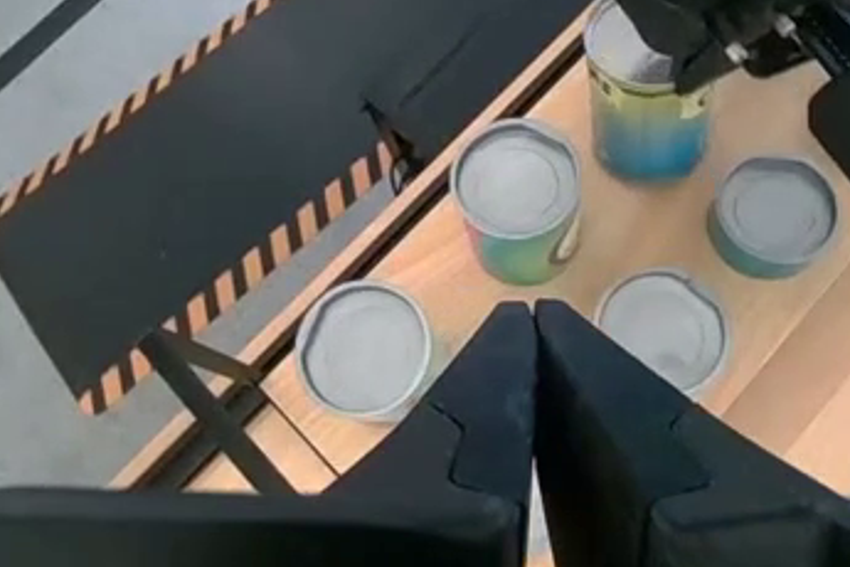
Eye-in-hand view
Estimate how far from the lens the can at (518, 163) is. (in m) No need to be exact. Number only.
0.40
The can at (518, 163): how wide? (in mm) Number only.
58
